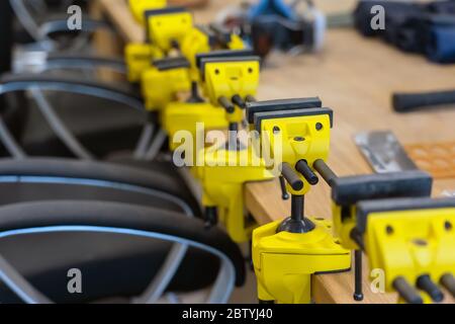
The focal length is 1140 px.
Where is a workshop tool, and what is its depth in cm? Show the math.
Pixel: (299, 230)
Endpoints: (293, 100), (295, 301)
Size in the image = √((295 - 293)² + (301 - 100)²) = 201 px
True size ≈ 18.0 cm
Distance from the camera = focal length · true size / size in the image = 1140 · 18.0 / 201 = 102.1 cm
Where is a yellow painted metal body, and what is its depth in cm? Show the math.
Pixel: (294, 260)
Endpoints: (256, 274), (340, 245)
Size in the image = √((340 - 256)² + (274 - 245)²) = 89 px
True size ≈ 8.0 cm
Distance from the camera = focal length · true size / size in the image = 1140 · 8.0 / 89 = 102.5 cm
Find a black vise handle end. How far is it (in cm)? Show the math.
Pixel: (406, 291)
Endpoints: (394, 279), (423, 303)
Size in the image = √((423 - 394)² + (303 - 279)²) = 38 px
True size ≈ 2.7 cm
Distance from the camera = focal length · true size / size in the image = 1140 · 2.7 / 38 = 81.0 cm
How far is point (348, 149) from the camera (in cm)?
131.3
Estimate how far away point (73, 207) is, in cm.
124.0
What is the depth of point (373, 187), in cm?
88.3
